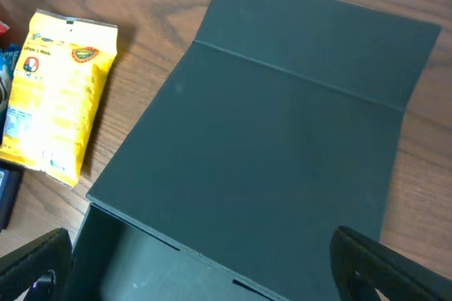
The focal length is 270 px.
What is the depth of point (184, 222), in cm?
18.7
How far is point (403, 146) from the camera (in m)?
0.230
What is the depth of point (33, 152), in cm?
28.3
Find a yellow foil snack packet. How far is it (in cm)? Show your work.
Position in the image: (69, 51)
Edges: (33, 169), (78, 18)
Span in the image = √((78 - 33)² + (169 - 18)²) = 158 px
Real span ≈ 16.8 cm
Distance from the camera = focal length × real span / span in the image = 270 × 16.8 / 158 = 28.7 cm
